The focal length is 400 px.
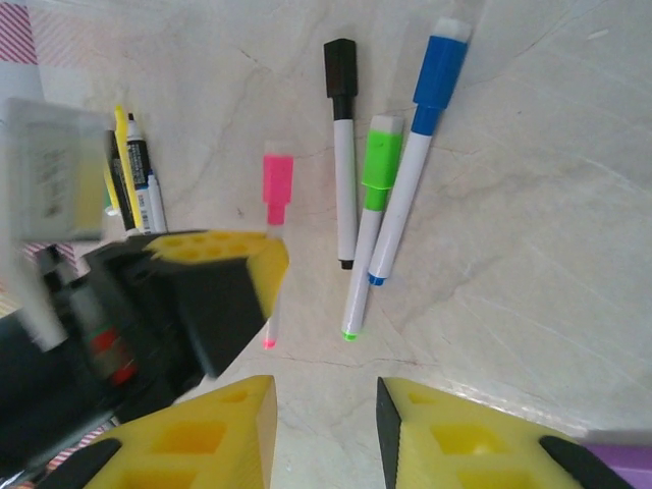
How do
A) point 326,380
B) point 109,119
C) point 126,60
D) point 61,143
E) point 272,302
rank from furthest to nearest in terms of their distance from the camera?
point 109,119 > point 126,60 > point 326,380 > point 272,302 > point 61,143

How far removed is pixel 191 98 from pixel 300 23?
12.4 cm

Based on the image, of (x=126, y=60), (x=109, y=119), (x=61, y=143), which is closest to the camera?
(x=61, y=143)

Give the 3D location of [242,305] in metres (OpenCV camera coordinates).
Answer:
(-0.034, 0.026, 0.175)

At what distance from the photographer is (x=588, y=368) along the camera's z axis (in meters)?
0.139

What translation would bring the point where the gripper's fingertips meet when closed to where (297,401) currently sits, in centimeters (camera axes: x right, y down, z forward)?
(-1.7, 6.9, 17.5)

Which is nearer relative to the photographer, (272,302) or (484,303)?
(484,303)

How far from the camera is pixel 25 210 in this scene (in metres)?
0.120

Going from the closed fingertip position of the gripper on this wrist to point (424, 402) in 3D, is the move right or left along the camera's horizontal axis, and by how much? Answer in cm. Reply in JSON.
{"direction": "right", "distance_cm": 1.8}

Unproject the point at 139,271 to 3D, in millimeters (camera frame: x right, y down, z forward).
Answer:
(-72, 10, 158)

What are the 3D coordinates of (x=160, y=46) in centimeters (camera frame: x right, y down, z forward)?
(-12.8, -15.8, 31.5)

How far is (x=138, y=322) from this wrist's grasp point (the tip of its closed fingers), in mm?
71

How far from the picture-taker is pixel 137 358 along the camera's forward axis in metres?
0.130

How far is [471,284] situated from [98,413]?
0.150m

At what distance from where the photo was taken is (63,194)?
0.412ft

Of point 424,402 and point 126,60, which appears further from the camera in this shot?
point 126,60

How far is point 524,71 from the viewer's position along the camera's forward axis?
0.137 metres

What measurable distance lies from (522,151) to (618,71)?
0.113ft

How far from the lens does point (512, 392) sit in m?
0.160

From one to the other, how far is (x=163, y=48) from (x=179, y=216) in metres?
0.133

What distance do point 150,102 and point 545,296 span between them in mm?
336

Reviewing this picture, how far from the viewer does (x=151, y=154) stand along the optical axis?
361mm

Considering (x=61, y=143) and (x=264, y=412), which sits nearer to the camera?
(x=264, y=412)

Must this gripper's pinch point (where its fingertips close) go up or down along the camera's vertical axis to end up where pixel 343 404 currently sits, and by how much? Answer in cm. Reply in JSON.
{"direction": "down", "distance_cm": 5.9}

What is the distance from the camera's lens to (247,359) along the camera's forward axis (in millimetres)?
305

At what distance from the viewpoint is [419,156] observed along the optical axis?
163 mm

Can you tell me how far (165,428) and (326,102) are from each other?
0.173 meters
